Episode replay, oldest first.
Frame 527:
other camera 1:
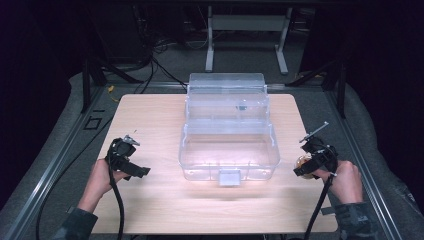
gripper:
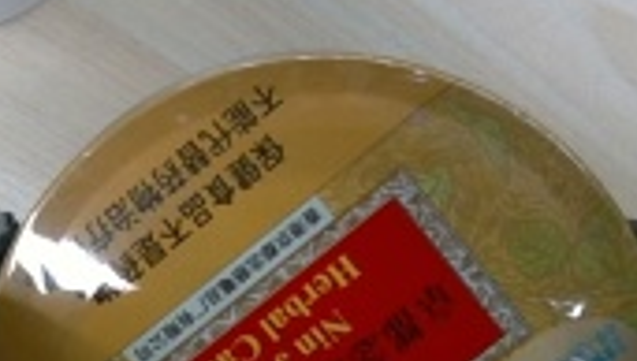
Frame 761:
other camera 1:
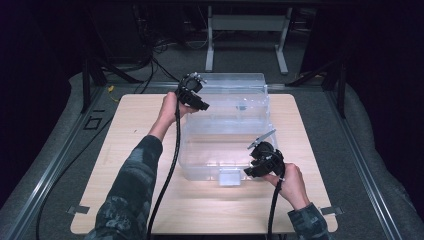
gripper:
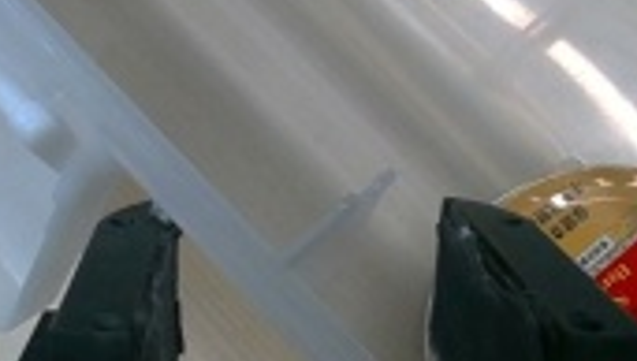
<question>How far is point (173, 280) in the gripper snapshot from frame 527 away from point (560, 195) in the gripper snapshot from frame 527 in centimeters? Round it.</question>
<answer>3 cm</answer>
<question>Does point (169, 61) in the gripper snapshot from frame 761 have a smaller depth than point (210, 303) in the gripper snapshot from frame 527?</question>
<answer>nope</answer>
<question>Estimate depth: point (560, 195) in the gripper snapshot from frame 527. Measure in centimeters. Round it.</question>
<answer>7 cm</answer>
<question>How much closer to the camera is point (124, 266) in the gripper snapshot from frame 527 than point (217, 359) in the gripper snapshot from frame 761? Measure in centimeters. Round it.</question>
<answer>12 cm</answer>
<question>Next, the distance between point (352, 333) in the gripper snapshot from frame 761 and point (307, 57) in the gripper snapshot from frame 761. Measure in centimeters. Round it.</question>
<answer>7 cm</answer>
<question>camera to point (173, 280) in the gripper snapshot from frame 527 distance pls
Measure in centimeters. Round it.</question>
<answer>7 cm</answer>
